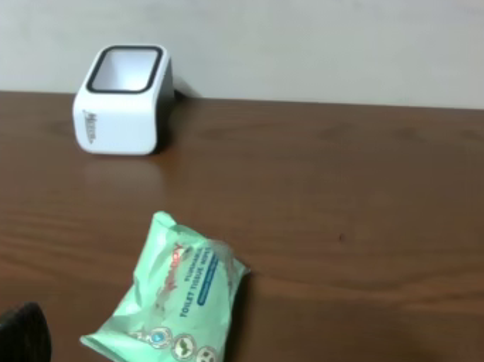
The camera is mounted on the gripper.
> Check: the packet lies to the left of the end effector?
yes
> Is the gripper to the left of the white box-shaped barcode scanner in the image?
no
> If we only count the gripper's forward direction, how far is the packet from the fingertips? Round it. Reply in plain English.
Along where the gripper points, the separation between its tips and the packet is 4in.
